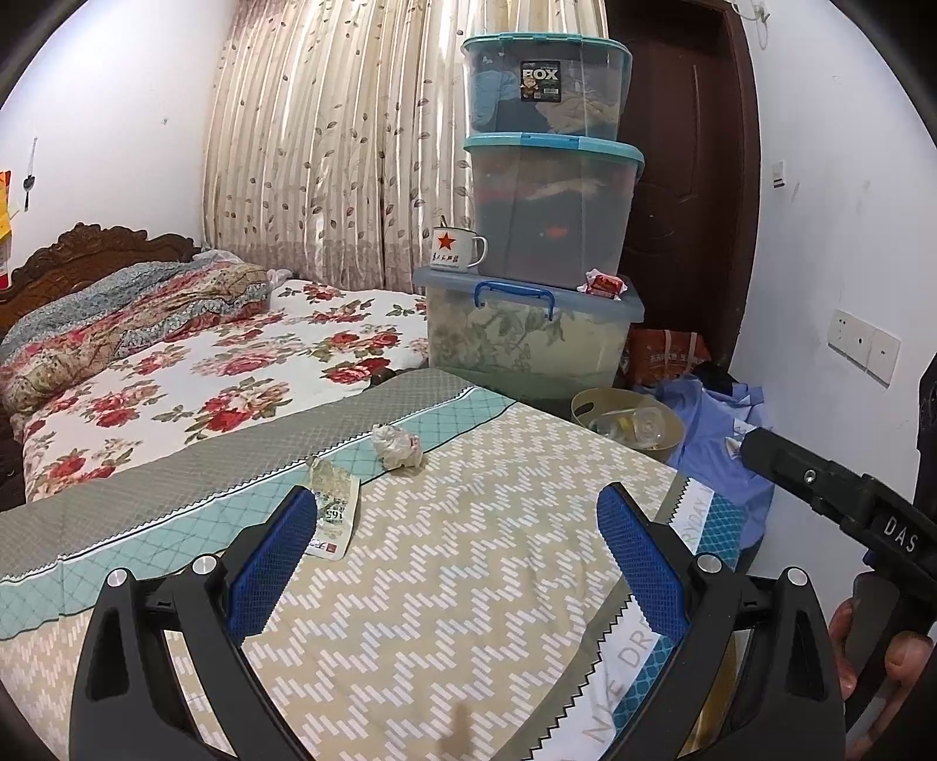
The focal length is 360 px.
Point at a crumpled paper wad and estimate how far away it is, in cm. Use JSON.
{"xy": [399, 446], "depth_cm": 38.7}
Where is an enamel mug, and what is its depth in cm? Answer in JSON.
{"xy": [457, 249], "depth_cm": 67.6}
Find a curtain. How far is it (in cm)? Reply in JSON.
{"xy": [328, 147], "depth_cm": 129.6}
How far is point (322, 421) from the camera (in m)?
0.512
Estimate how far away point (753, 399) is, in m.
0.797
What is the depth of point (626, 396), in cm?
66.5
